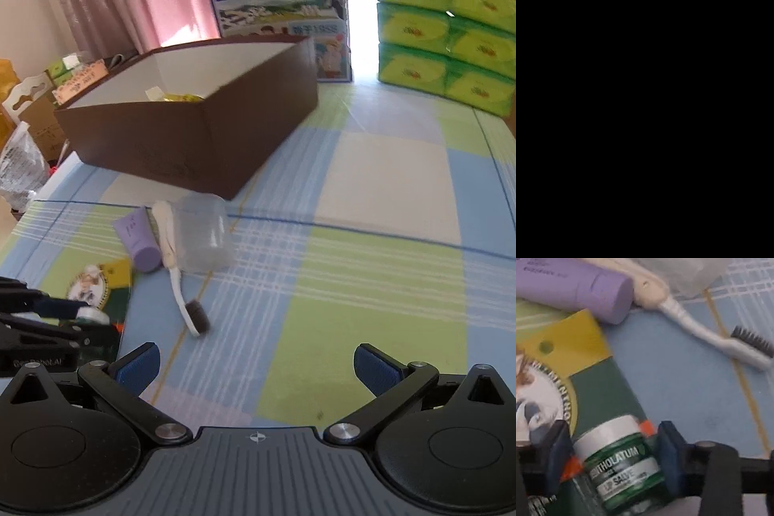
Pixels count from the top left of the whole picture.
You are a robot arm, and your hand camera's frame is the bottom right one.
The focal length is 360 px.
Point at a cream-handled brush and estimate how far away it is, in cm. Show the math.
Position in the image: (656, 294)
Edges: (643, 308), (661, 278)
Size in pixels = sqrt((661 - 643)^2 + (308 - 278)^2) = 35 px
True size ≈ 2.0 cm
Distance = focal length * true size / size in pixels = 360 * 2.0 / 35 = 20.6 cm
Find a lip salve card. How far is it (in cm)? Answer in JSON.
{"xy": [545, 381], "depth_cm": 17.2}
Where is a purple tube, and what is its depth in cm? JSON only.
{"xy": [551, 277], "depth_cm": 19.6}
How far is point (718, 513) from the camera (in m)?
0.07
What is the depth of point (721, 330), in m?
0.21
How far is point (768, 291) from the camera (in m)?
0.22
